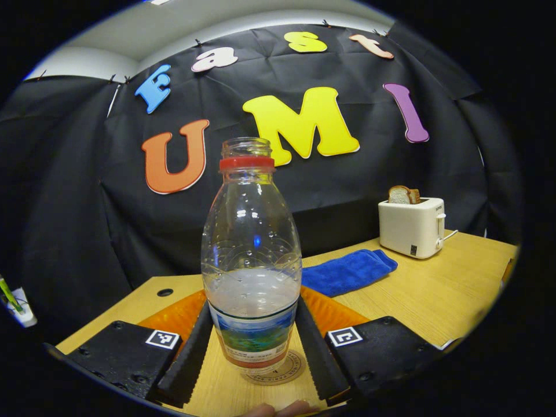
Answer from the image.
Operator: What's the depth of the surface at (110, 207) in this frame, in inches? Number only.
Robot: 20
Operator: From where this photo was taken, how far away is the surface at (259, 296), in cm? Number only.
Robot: 8
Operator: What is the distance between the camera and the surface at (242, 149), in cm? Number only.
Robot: 9
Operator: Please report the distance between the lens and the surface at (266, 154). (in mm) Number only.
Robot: 91
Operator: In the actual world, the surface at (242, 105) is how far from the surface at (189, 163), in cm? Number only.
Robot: 29
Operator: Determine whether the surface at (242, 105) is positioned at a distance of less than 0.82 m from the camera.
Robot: Yes.
